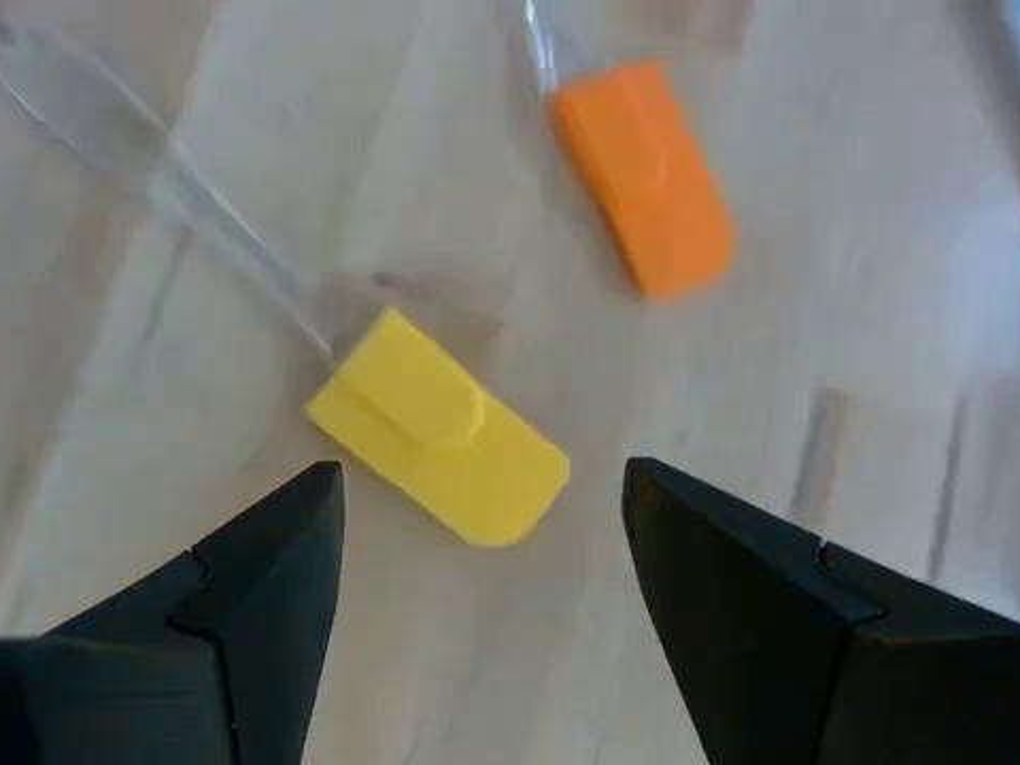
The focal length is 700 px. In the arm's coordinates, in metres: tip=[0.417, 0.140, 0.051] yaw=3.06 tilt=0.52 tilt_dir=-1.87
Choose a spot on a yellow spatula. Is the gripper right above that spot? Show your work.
Yellow spatula: at (440, 457)
Going straight down, the gripper lands at: (452, 489)
Offset right in the image ≈ -0.003 m
Offset up in the image ≈ 0.008 m
Image right, in the arm's axes = (cos(yaw), sin(yaw)) = (cos(3.06), sin(3.06)) = (-0.997, 0.082)
Image up, in the arm's axes = (-sin(yaw), cos(yaw)) = (-0.082, -0.997)
Move = offset right × image right + offset up × image up = -0.003 × (-0.997, 0.082) + 0.008 × (-0.082, -0.997) = (0.002, -0.008) m
New position = tip + move = (0.417, 0.140) + (0.002, -0.008) = (0.419, 0.132) m
Length of the move = √(0.002² + (-0.008)²) = 0.008 m
Lined up (within 0.02 m)? 0.008 < 0.02, so yes
